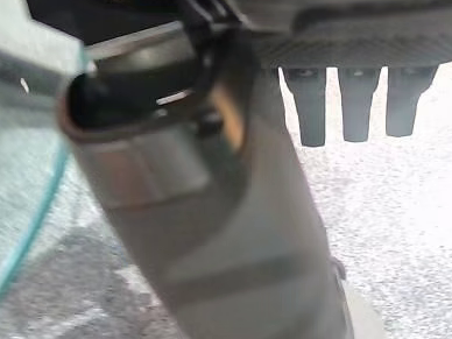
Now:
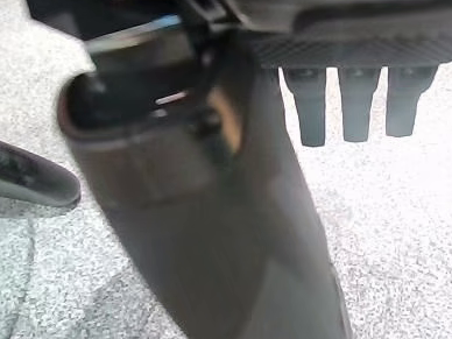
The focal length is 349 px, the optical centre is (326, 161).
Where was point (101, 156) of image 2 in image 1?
on the gripper
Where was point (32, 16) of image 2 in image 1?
on the gripper
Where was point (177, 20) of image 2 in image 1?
on the gripper
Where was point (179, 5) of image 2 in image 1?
on the gripper
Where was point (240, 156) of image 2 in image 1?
on the gripper
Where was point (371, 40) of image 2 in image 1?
on the gripper
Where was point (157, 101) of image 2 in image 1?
on the gripper
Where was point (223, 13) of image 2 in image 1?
on the gripper
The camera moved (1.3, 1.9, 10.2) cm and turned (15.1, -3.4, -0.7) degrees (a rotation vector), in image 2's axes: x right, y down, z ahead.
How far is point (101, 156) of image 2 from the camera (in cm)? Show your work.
Same point in image 1: it moves with the camera, so can't triangulate
Depth: about 5.5 cm
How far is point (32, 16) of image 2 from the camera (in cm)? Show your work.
Same point in image 1: it moves with the camera, so can't triangulate
Depth: about 5.3 cm
